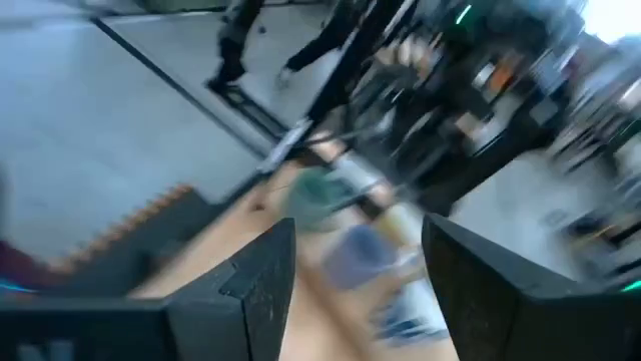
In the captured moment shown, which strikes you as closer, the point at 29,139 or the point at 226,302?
the point at 226,302

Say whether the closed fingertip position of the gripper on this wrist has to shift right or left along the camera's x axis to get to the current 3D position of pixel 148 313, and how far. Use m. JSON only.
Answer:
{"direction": "left", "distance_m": 0.031}

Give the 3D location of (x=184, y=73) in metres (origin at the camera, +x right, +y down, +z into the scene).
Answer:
(-0.947, -0.744, 2.265)

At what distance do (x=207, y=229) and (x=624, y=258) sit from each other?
432.7 centimetres

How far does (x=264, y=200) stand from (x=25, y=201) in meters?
1.185

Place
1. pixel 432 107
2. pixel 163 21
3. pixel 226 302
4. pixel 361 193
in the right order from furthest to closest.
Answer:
1. pixel 163 21
2. pixel 361 193
3. pixel 432 107
4. pixel 226 302

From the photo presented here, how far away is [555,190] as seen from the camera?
3737mm

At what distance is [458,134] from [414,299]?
25.4 cm

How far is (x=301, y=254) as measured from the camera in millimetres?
587

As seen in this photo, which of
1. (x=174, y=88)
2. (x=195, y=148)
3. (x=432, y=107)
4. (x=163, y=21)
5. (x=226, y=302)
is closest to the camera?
(x=226, y=302)

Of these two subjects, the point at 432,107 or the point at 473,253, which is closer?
the point at 473,253

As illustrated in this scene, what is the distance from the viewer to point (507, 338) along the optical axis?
6.3 cm

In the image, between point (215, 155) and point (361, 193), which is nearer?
point (361, 193)

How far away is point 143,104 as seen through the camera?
186.7cm

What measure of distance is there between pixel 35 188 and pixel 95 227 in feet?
0.914

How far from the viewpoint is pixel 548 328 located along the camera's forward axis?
5.3 centimetres

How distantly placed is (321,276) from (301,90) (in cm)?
224.4

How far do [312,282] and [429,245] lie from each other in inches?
21.13

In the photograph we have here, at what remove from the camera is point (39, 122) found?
146.6cm

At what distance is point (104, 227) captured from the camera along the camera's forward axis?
1.310 m

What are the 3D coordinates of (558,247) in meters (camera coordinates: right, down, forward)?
(2.544, 0.718, 3.417)

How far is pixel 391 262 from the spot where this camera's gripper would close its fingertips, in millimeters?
478

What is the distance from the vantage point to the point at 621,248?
3.301 meters

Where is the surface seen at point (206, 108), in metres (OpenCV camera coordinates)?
(-0.740, -0.464, 2.120)

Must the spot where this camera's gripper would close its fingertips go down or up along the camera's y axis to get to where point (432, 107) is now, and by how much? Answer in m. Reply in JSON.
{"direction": "up", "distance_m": 0.121}

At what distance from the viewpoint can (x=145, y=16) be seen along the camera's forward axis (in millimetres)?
2499

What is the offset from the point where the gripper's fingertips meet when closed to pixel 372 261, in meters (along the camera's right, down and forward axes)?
(0.075, 0.115, 0.421)
